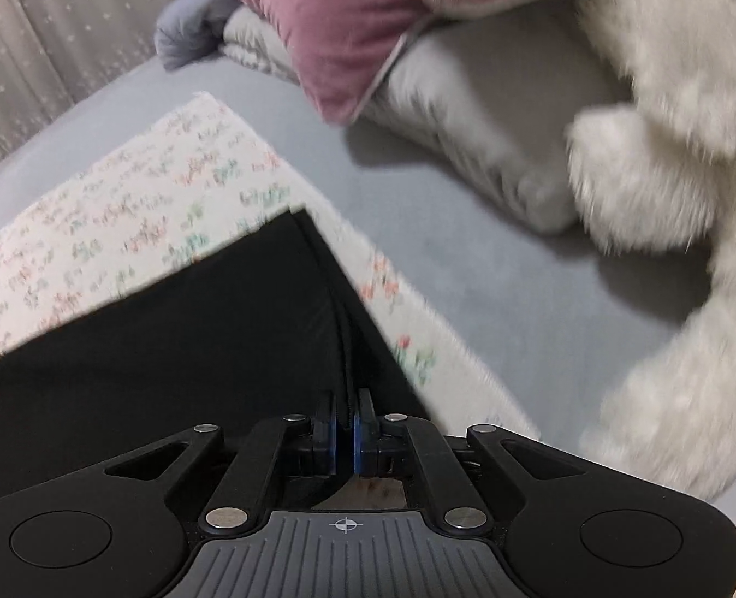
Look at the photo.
**Question:** How much distance separates the camera from the surface at (166, 40)?
[A] 0.416 metres
[B] 0.698 metres
**Answer:** [B] 0.698 metres

**Question:** How far does the camera sit from the surface at (435, 57)?
[A] 0.071 metres
[B] 0.230 metres
[C] 0.128 metres
**Answer:** [B] 0.230 metres

**Question:** Work out how far the surface at (466, 289) is from the camera's viewpoint.
[A] 0.112 metres
[B] 0.232 metres
[C] 0.078 metres
[D] 0.161 metres
**Answer:** [B] 0.232 metres

**Question:** what is distance between the surface at (435, 57) and the surface at (510, 158)
[A] 0.090 metres
[B] 0.040 metres
[C] 0.060 metres
**Answer:** [A] 0.090 metres

**Question:** If you measured from the camera, would the surface at (463, 47) or the surface at (160, 233) be closer?
[A] the surface at (463, 47)
[B] the surface at (160, 233)
**Answer:** [A] the surface at (463, 47)

**Question:** How far do you reckon the surface at (166, 40) is from the surface at (463, 47)?
[A] 0.372 metres
[B] 0.171 metres
[C] 0.812 metres
[D] 0.078 metres
**Answer:** [C] 0.812 metres

**Question:** State how much farther from the camera the surface at (102, 286) is than the surface at (510, 158).
[A] 0.100 metres
[B] 0.193 metres
**Answer:** [A] 0.100 metres

